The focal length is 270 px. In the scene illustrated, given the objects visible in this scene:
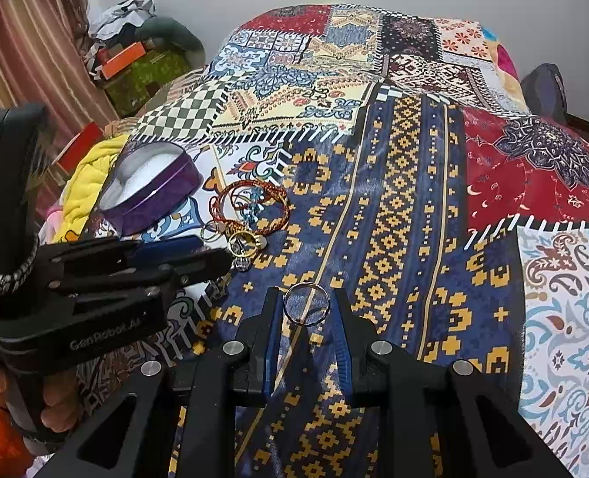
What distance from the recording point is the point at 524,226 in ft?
0.349

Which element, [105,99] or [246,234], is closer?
[246,234]

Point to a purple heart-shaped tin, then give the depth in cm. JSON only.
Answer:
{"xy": [154, 204], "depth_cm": 20.8}

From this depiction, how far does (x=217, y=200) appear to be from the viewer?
0.698 ft

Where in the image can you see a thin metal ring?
(306,324)

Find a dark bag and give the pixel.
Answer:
(543, 87)

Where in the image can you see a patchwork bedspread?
[572,335]

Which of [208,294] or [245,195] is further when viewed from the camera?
[245,195]

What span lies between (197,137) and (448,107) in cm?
27.1

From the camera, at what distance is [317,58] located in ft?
1.575

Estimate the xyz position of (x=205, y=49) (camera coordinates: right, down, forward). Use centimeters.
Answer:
(-59.1, -123.4, 136.7)

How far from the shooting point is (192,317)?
160 millimetres

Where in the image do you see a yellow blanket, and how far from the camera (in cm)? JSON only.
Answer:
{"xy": [89, 178], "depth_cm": 43.7}

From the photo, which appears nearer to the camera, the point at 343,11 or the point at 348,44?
the point at 348,44

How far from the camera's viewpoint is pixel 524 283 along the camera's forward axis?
87mm

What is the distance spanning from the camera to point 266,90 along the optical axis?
0.268 meters

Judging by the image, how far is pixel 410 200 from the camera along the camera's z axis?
0.599 ft

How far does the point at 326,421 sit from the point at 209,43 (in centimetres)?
189.2

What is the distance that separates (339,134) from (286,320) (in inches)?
5.99

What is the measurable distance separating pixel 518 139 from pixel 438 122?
0.253 feet

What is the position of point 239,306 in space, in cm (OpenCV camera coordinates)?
(-3.4, 4.1, 15.9)

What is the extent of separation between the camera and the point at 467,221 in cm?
14.8
